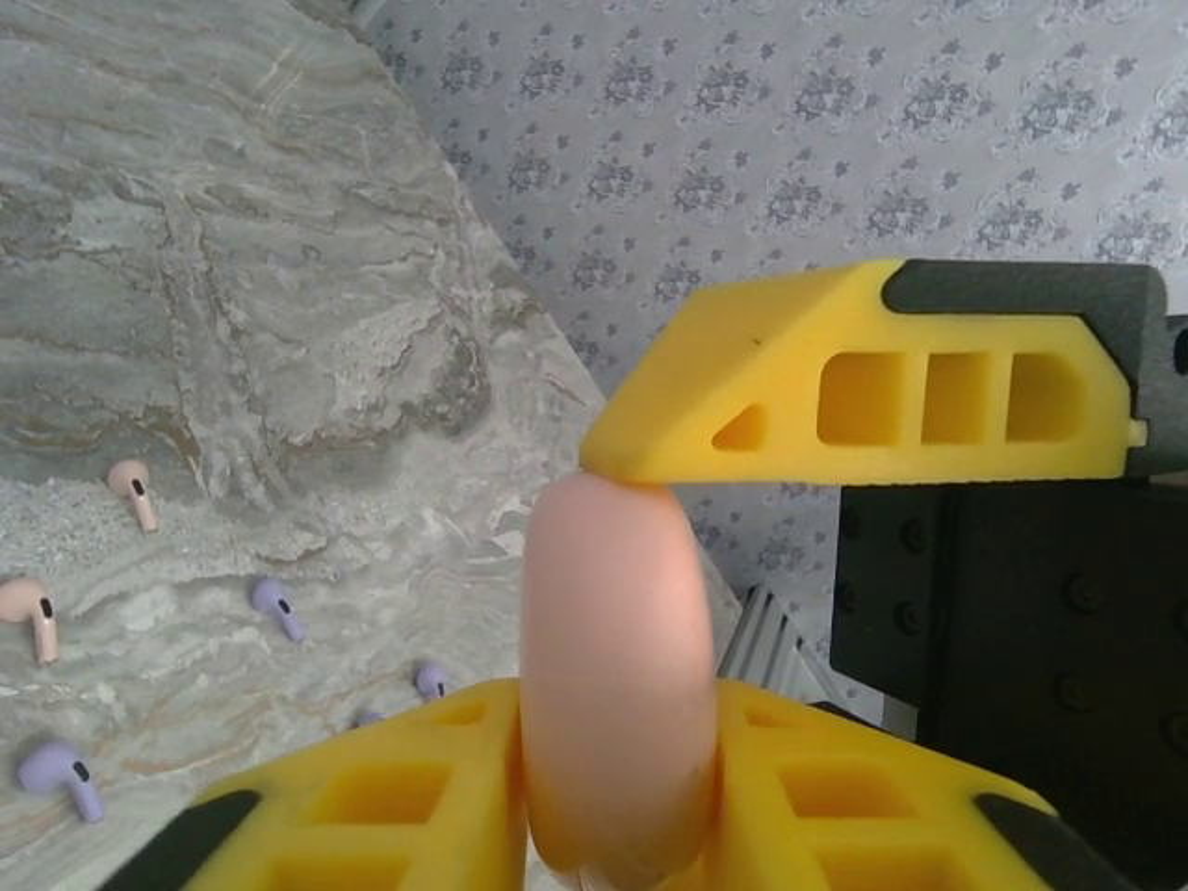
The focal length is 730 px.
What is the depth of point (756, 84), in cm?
63.2
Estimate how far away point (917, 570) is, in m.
0.108
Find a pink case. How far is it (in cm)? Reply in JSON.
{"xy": [619, 685], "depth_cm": 6.8}
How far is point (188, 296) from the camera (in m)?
0.392
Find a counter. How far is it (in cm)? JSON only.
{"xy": [186, 223], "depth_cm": 41.3}
